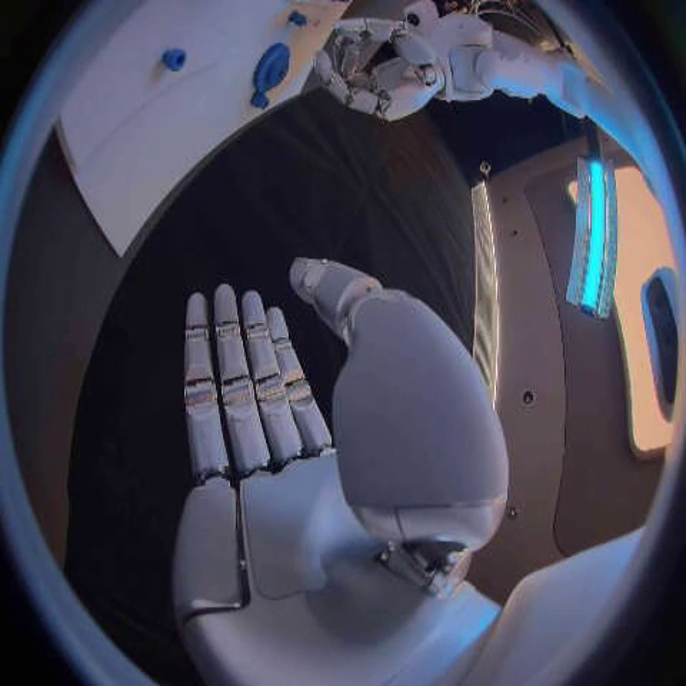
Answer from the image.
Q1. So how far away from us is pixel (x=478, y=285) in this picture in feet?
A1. As far as I can tell, pixel (x=478, y=285) is 5.4 feet from the camera.

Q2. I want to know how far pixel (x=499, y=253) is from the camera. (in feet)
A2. The camera is separated from pixel (x=499, y=253) by 4.8 feet.

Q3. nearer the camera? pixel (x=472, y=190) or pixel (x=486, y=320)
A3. Looking at pixel (x=472, y=190) and pixel (x=486, y=320), what sits nearer the lens is pixel (x=486, y=320).

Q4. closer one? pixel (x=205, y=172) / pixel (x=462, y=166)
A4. Out of pixel (x=205, y=172) and pixel (x=462, y=166), closest to the camera is pixel (x=205, y=172).

